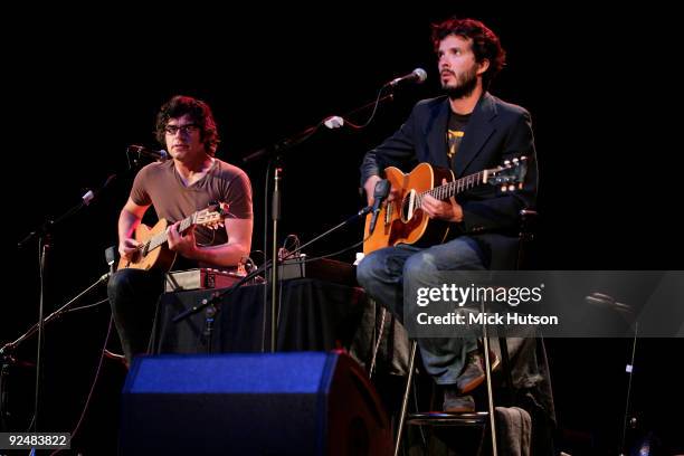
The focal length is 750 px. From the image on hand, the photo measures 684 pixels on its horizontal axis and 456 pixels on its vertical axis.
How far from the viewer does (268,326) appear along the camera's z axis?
12.1 feet

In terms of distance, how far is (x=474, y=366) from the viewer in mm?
3166

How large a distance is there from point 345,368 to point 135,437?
725 mm

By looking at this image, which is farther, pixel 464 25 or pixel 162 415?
pixel 464 25

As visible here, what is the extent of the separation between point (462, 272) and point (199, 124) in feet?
7.55

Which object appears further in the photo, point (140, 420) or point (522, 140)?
point (522, 140)

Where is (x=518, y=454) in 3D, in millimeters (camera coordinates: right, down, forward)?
(749, 963, 3199)

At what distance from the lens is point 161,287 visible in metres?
4.57

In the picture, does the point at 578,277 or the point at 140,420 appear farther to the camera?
the point at 578,277

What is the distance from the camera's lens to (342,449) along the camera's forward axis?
216 cm

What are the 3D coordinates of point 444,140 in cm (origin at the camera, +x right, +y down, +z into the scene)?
(50, -43, 368)

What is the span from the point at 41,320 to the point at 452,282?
2446 millimetres

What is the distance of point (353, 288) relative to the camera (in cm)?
387

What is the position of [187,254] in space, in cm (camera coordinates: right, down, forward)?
(-92, 16, 446)

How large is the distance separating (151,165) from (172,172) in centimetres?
24

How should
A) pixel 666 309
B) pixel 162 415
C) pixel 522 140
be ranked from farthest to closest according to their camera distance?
pixel 666 309, pixel 522 140, pixel 162 415

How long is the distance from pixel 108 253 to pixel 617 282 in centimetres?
328

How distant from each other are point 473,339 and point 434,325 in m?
0.18

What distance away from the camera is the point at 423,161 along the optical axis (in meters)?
3.76

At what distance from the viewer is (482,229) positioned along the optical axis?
335 cm

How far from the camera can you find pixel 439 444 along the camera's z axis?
135 inches

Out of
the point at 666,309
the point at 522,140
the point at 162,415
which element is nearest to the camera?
the point at 162,415

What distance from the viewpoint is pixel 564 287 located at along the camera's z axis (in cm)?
457
